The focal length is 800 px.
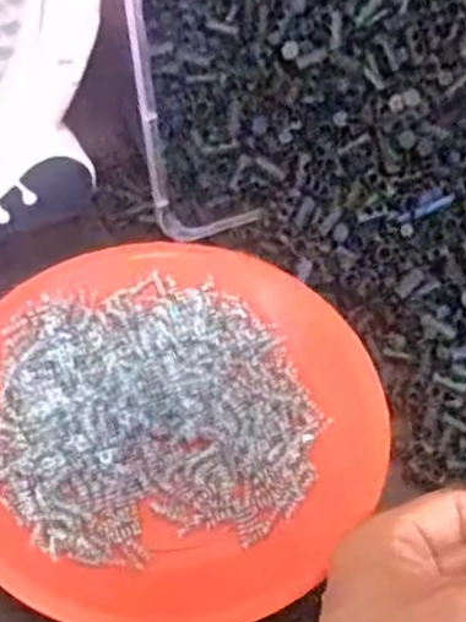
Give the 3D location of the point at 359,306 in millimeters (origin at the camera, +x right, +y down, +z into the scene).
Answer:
(64, -1, 414)

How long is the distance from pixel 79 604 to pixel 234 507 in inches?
3.25

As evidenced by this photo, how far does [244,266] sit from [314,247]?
0.137 ft

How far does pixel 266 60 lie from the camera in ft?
1.481

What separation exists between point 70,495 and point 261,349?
0.379 ft

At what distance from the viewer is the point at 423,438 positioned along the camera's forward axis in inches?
14.80

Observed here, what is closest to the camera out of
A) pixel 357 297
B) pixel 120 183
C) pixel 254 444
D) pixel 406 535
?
pixel 406 535

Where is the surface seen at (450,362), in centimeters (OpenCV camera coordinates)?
(10.6, 2.6, 39.8)

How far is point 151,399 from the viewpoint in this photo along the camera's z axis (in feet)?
1.218

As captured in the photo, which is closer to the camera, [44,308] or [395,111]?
[44,308]

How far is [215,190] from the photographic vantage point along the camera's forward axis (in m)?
0.434

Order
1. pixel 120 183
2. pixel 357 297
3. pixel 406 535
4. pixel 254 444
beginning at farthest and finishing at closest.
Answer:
pixel 120 183 > pixel 357 297 > pixel 254 444 > pixel 406 535

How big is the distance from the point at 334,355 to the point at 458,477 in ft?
0.262

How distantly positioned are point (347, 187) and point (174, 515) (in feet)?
0.650

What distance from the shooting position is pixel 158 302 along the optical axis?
0.401 m

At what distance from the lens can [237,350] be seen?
390mm

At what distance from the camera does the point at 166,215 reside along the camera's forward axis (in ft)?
1.388

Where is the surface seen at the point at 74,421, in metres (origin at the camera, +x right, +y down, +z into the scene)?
(-0.072, 0.050, 0.361)

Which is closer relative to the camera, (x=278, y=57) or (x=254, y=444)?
(x=254, y=444)

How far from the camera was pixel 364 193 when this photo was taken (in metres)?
0.440

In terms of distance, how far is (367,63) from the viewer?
0.450m

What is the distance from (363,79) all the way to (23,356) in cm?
22.8

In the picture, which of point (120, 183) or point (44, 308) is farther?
point (120, 183)
